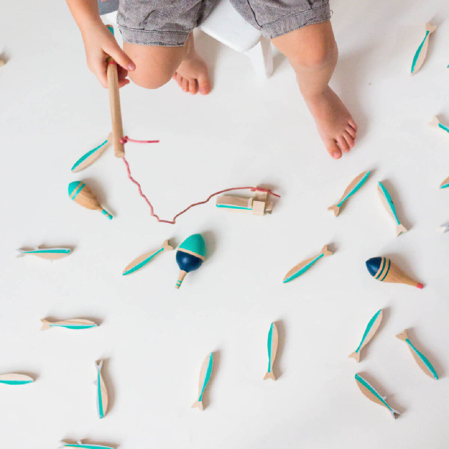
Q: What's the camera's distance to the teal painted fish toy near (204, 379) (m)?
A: 1.090
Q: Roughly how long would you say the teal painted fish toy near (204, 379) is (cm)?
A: 9.8
